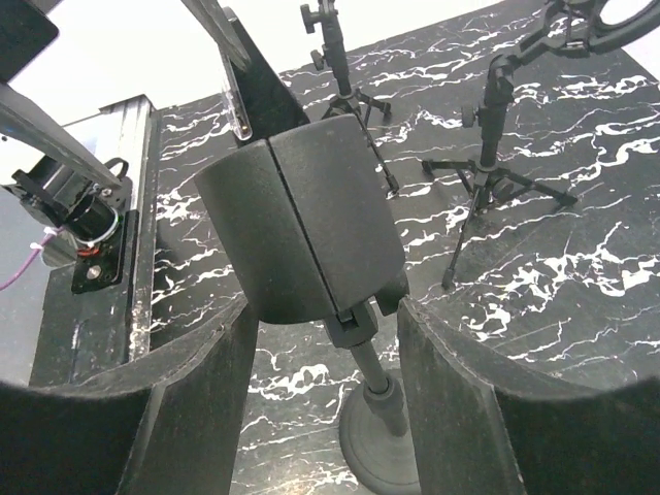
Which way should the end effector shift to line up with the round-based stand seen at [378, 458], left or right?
That's right.
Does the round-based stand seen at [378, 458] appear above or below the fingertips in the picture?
The round-based stand seen at [378, 458] appears below the fingertips in the picture.
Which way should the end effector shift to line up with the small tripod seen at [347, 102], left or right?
That's right.
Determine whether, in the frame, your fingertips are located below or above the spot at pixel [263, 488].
In the frame, the fingertips are above the spot at pixel [263, 488].
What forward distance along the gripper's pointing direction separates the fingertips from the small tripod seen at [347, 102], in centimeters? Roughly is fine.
36 cm along the approach axis.
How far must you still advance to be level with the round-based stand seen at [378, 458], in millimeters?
11 mm ahead.
